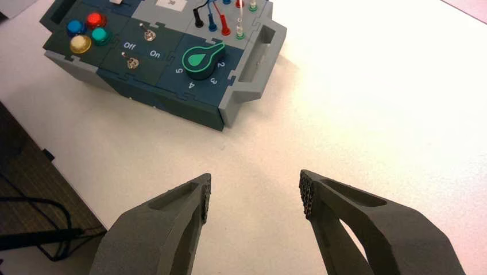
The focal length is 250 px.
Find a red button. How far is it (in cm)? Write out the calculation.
Position in the image: (97, 19)
Opposite edges: (87, 21), (105, 21)
Size in pixels = 105 − 87 = 18 px
Real size ≈ 2.9 cm
Distance = focal length × real size ÷ size in pixels = 250 × 2.9 ÷ 18 = 40.3 cm
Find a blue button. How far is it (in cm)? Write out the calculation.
Position in the image: (75, 28)
Opposite edges: (66, 30), (84, 25)
Size in pixels = √((84 − 66)² + (30 − 25)²) = 19 px
Real size ≈ 2.8 cm
Distance = focal length × real size ÷ size in pixels = 250 × 2.8 ÷ 19 = 36.8 cm
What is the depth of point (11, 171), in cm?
124.6
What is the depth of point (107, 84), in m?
0.40
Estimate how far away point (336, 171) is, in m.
0.38
